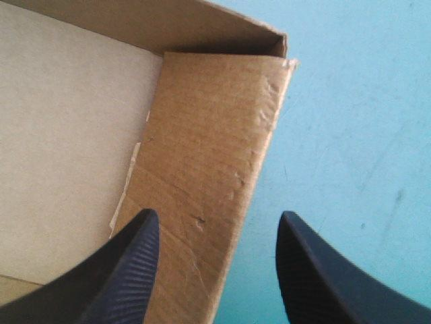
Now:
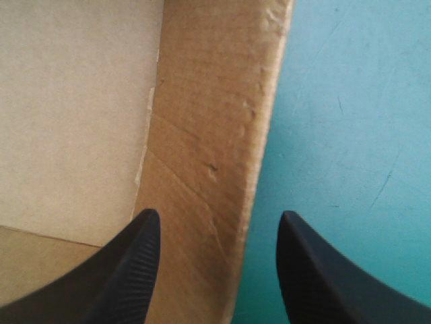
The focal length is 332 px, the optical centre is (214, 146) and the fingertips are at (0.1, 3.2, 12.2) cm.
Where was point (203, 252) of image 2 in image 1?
[185, 289]
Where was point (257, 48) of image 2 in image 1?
[250, 136]
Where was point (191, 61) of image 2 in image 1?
[186, 130]
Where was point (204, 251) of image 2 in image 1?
[186, 288]
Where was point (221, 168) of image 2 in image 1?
[209, 221]
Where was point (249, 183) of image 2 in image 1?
[234, 235]
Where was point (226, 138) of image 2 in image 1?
[216, 198]
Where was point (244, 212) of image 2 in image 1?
[228, 257]
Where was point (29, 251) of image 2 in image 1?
out of view
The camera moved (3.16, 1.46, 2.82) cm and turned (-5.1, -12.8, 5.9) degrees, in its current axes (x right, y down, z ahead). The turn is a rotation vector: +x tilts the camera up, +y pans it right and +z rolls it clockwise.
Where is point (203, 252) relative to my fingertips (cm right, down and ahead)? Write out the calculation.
Same point in image 1: (185, 289)
Lens distortion: small
With the camera's turn undone = (185, 289) rotated by (5.1, 12.8, -5.9) degrees = (272, 255)
Disparity in x = 272 - 203 = 69 px
Pixels from centre = 272 - 214 = 58 px
Depth = (focal length × move right - pixels from centre × move ahead) / disparity = (332 × 3.16 - 58 × 2.82) / 69 = (1049.12 - 163.56) / 69 = 885.56 / 69 = 12.8 cm
Right of the camera = (x - centre x) × depth / focal length = (203 - 214) × 12.8 / 332 = -0.4 cm
Down from the camera = (y - centre y) × depth / focal length = (252 - 146) × 12.8 / 332 = 4.1 cm
Offset = (right, down, depth) - fingertips = (-0.4, 4.1, 12.8) - (0.1, 3.2, 12.2) = (-0.5, 0.9, 0.6) cm
Between the fingers? maybe
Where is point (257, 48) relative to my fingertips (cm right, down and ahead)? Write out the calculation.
Same point in image 1: (250, 136)
Lens distortion: small
With the camera's turn undone = (250, 136) rotated by (5.1, 12.8, -5.9) degrees = (326, 97)
Disparity in x = 326 - 257 = 69 px
Pixels from centre = 326 - 214 = 112 px
Depth = (focal length × move right - pixels from centre × move ahead) / disparity = (332 × 3.16 - 112 × 2.82) / 69 = (1049.12 - 315.84) / 69 = 733.28 / 69 = 10.6 cm
Right of the camera = (x - centre x) × depth / focal length = (257 - 214) × 10.6 / 332 = 1.4 cm
Down from the camera = (y - centre y) × depth / focal length = (48 - 146) × 10.6 / 332 = -3.1 cm
Offset = (right, down, depth) - fingertips = (1.4, -3.1, 10.6) - (0.1, 3.2, 12.2) = (1.3, -6.3, -1.6) cm
Between the fingers? no
